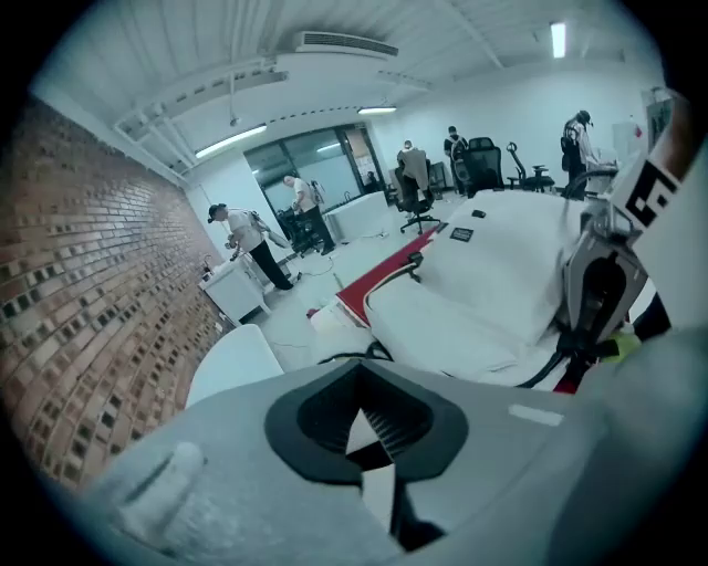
the spot at pixel 257,254 vs the spot at pixel 208,349 depth delta: 4 ft
camera depth of the spot at pixel 283,197: 11 ft
lens-to-spot at pixel 374,124 distance: 11 ft
additional distance the spot at pixel 340,234 beyond the spot at pixel 492,157: 7 ft
